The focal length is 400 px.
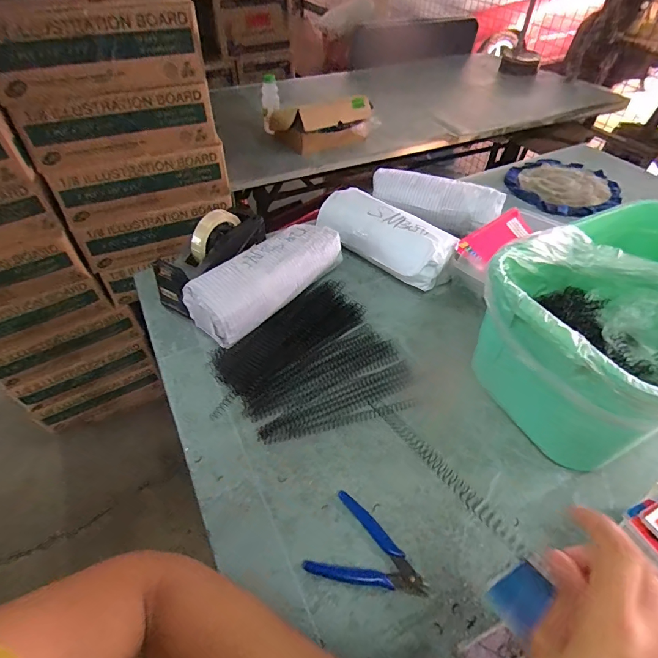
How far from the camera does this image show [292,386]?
22.03 inches

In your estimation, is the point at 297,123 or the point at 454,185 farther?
the point at 297,123

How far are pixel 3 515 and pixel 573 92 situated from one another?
344.9 cm

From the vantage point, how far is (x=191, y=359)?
61.7cm

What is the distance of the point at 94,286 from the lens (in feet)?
3.964

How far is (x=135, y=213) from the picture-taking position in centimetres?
112.8

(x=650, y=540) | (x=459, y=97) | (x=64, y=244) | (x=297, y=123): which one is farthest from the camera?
(x=459, y=97)

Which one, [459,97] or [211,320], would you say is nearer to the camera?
[211,320]

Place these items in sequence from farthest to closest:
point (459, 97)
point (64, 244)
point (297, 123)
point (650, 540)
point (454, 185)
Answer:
point (459, 97)
point (297, 123)
point (64, 244)
point (454, 185)
point (650, 540)

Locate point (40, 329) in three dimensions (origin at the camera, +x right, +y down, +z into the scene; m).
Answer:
(-0.899, 0.004, 1.249)

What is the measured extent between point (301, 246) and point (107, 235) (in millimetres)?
766

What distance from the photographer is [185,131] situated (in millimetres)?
1071

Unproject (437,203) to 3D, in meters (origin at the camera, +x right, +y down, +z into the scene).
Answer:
(0.215, -0.247, 0.789)

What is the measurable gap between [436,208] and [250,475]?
60.3 cm

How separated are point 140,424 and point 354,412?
4.409 ft

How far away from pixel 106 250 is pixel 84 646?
110.0cm

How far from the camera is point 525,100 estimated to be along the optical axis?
2.168 m

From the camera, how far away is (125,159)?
1.043 m

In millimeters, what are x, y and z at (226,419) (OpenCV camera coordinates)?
(-138, 122, 537)

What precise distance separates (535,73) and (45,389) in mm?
2873

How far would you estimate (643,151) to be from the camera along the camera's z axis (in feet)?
6.914

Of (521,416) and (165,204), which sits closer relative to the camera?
(521,416)

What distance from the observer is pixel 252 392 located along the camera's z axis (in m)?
0.556
